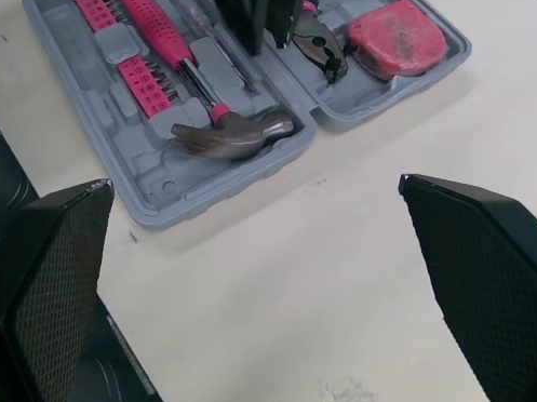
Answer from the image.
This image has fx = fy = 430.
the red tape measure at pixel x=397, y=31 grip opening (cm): 6.2
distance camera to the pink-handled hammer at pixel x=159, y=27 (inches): 11.5
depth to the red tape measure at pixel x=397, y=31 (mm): 288
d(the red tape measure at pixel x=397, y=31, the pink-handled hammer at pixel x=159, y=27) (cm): 16.3
